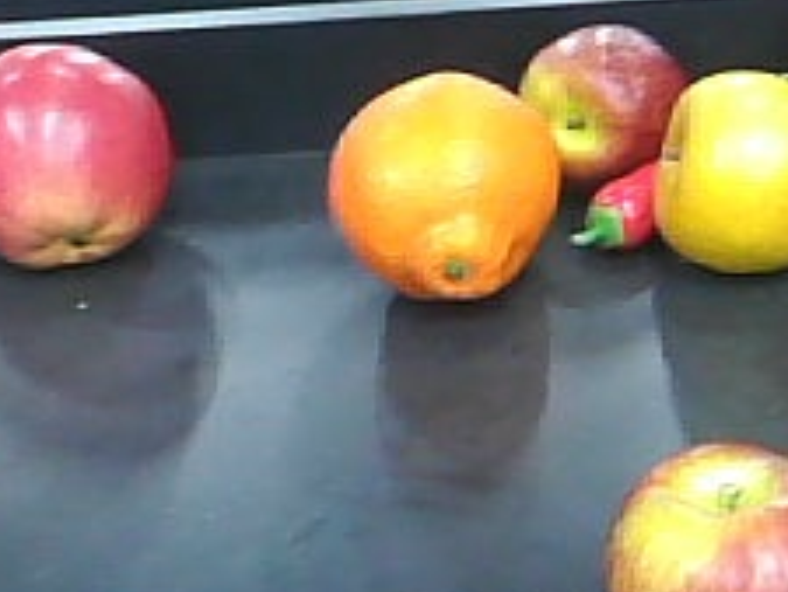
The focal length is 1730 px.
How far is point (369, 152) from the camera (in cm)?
69.5
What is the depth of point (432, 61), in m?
0.860
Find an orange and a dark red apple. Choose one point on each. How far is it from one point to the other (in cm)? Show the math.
Orange: pixel (446, 162), depth ≈ 68.4 cm
Dark red apple: pixel (64, 155), depth ≈ 74.0 cm
Difference in the image plane ≈ 16.5 cm
Depth difference = 74.0 - 68.4 = 5.6 cm
Total distance = sqrt(difference in the image plane^2 + depth difference^2) = sqrt(16.5^2 + 5.6^2) = 17.4 cm
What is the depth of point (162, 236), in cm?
81.1
